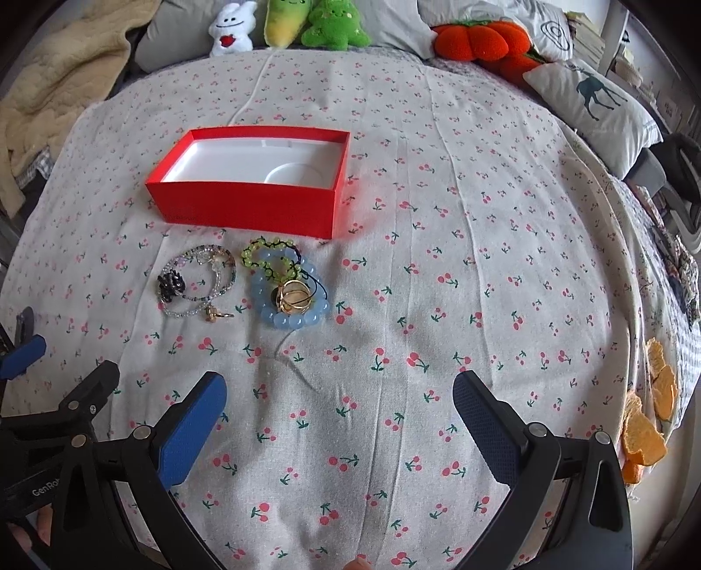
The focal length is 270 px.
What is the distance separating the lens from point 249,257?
206mm

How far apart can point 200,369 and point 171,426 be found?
116 mm

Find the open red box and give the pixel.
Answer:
(250, 176)

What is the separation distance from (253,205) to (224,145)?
0.105m

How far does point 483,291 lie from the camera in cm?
21.3

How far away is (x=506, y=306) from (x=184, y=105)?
1.854 feet

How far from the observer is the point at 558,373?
178 mm

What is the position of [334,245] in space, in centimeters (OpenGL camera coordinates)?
(-0.7, 4.2, -22.4)

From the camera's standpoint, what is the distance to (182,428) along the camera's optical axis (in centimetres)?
6.5

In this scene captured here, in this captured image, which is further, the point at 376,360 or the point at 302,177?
the point at 302,177

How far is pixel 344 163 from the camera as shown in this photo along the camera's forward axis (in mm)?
209

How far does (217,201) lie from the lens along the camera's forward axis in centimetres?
19.8

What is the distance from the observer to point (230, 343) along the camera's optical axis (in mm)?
183

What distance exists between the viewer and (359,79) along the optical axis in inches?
13.58

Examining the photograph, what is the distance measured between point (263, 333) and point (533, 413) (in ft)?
0.737

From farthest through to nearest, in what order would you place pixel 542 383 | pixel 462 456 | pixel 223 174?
pixel 223 174
pixel 542 383
pixel 462 456

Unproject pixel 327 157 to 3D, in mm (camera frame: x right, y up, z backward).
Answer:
(-14, 129, -228)

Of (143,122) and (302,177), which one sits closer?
(302,177)
